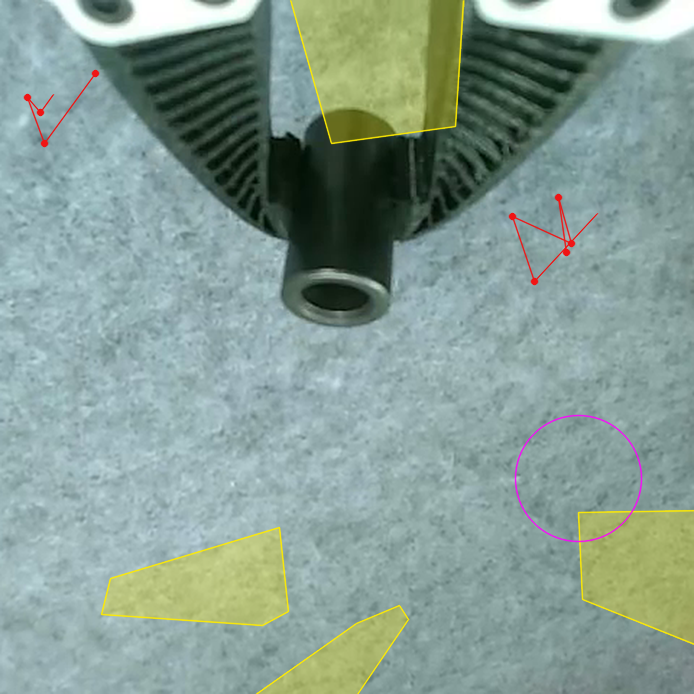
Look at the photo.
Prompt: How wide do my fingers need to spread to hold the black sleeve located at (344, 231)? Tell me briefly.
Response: Probably around 20 millimeters.

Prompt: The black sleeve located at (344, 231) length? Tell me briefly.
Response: I make the black sleeve located at (344, 231) about 39 millimeters.

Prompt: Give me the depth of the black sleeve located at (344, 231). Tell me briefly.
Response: Depth: 108 millimeters.

